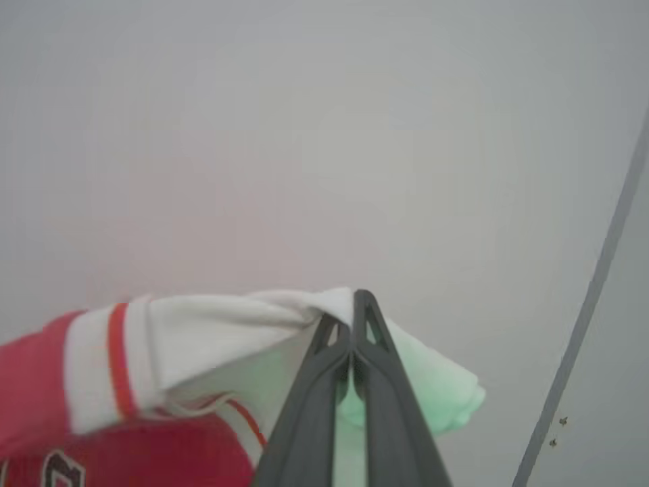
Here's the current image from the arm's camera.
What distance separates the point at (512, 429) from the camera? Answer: roughly 35.7 cm
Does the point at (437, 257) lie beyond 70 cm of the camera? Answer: no
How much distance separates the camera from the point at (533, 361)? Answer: roughly 33.9 cm
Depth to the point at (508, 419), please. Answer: roughly 35.4 cm
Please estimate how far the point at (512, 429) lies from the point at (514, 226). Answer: roughly 23.2 cm
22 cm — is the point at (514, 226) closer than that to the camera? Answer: no
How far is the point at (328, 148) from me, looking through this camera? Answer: roughly 28.6 cm
